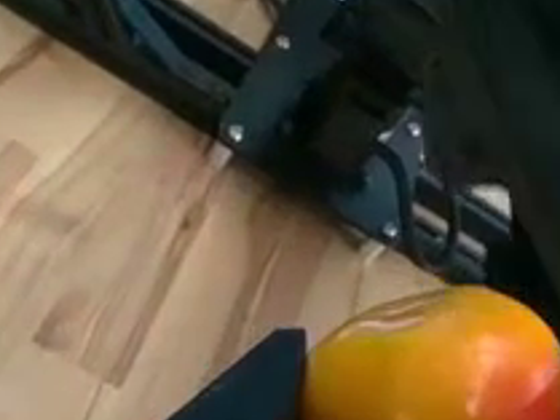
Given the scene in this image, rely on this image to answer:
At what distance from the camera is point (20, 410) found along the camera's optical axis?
35.8cm

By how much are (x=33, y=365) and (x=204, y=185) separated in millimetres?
153

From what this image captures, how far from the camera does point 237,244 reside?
0.472m

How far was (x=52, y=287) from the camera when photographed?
0.401 m

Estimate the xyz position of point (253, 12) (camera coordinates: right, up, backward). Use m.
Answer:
(-0.017, 0.141, -0.621)

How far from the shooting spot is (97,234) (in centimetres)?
43.2

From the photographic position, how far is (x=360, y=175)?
0.522 meters

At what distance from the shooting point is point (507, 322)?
3.40 inches

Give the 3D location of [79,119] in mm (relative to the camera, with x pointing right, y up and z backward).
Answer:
(-105, 48, -473)

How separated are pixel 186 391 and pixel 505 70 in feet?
1.015

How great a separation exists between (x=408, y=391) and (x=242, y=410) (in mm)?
16

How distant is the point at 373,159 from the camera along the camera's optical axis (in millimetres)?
532

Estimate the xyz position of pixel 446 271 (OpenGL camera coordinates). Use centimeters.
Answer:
(10.6, -3.9, -54.2)

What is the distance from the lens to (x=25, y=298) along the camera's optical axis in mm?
391

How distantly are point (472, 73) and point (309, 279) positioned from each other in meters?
0.367

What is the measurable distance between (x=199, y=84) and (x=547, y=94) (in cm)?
40.4

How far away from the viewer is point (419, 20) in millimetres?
439
